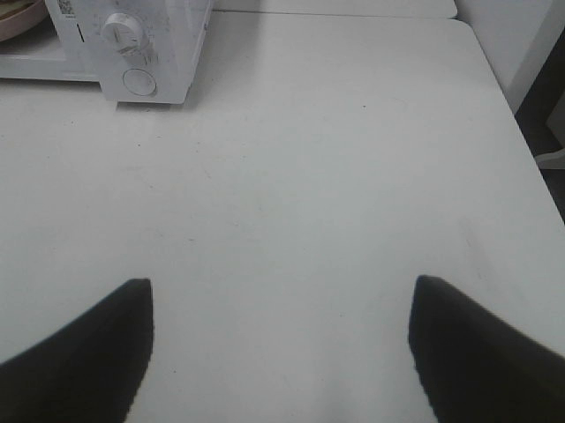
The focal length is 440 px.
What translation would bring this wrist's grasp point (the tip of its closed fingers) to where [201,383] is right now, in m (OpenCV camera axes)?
(-0.061, 0.112, 0.215)

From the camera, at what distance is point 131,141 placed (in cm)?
50.3

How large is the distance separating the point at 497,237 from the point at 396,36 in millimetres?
363

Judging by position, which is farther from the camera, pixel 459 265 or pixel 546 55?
pixel 546 55

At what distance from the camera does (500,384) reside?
0.079 metres

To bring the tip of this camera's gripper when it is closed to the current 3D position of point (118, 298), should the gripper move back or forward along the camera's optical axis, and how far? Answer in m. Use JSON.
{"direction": "back", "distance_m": 0.019}

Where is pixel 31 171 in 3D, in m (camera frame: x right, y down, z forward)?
(-0.265, -0.024, 0.470)

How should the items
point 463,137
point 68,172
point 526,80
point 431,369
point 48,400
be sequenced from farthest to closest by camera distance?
point 526,80 > point 463,137 > point 68,172 > point 431,369 > point 48,400

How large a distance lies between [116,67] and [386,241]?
34.0cm

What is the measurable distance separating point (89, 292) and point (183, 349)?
10.0 cm

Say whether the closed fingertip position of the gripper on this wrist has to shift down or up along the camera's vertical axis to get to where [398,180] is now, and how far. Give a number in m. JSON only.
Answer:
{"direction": "up", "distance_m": 0.046}

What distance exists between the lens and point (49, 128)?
1.686 ft

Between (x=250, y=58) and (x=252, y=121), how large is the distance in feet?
0.431

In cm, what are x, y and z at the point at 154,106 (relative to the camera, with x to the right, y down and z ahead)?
(-15.6, -10.8, 54.2)

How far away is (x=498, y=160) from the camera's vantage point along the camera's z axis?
1.630ft

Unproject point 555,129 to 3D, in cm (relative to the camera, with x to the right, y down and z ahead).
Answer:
(97.2, -23.1, 158.4)

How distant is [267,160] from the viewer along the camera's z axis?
19.17 inches

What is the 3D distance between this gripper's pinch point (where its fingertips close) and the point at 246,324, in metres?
0.258

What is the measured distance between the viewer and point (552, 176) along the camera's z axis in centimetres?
145.9

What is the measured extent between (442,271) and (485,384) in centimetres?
33.6

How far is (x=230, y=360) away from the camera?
34.6 cm

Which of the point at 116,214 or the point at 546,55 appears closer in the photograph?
the point at 116,214

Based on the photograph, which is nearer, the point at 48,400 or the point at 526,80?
the point at 48,400

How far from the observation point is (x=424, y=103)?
56.1 centimetres

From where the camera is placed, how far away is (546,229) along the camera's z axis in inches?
17.18

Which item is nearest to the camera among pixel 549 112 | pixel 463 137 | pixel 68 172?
pixel 68 172

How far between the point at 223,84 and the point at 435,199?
0.993ft
